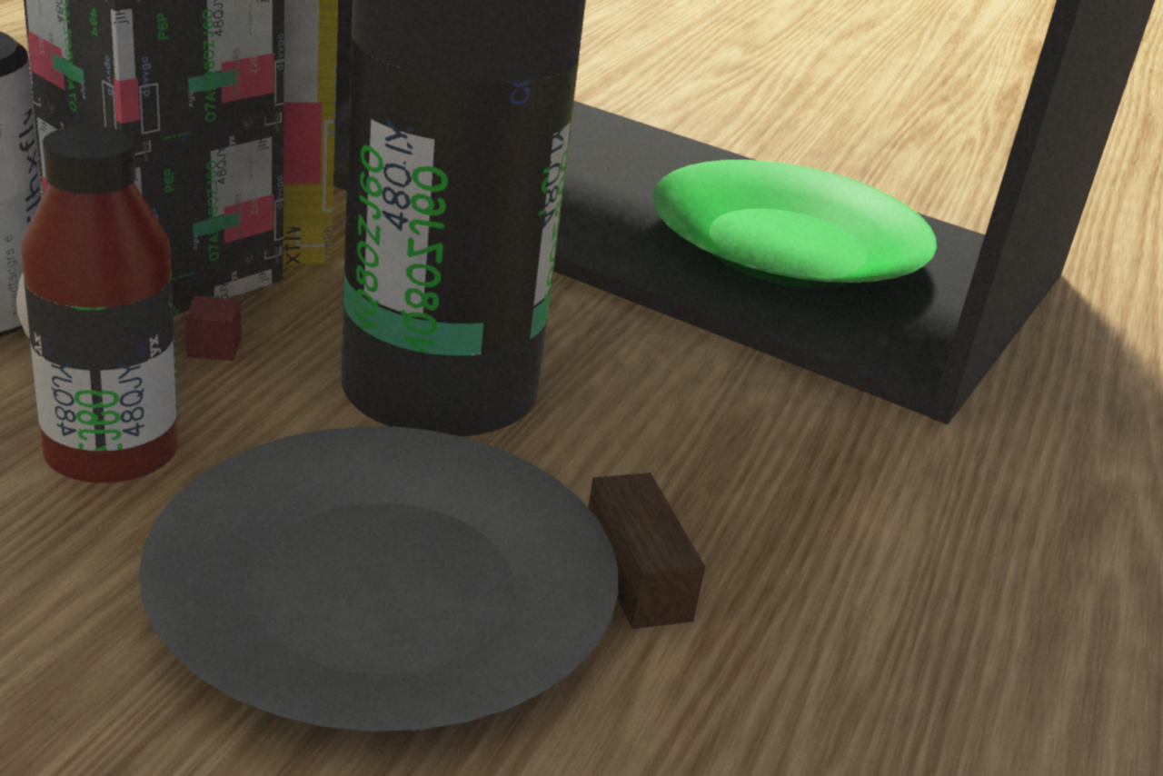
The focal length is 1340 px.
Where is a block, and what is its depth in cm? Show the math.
Position in the image: (213, 328)
Edge pixels: (211, 358), (215, 297)
Apparent size = sqrt((215 - 211)^2 + (358 - 297)^2) = 61 px
Actual size: about 2.7 cm
Distance from the camera = focal length * actual size / apparent size = 1340 * 2.7 / 61 = 59.3 cm
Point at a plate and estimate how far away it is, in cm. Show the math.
Position in the image: (378, 578)
Edge pixels: (140, 578), (617, 578)
Apparent size = 617 - 140 = 477 px
Actual size: about 16.2 cm
Distance from the camera = focal length * actual size / apparent size = 1340 * 16.2 / 477 = 45.5 cm
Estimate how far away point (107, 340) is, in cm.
48.0
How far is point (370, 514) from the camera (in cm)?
50.7
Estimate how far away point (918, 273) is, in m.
0.740
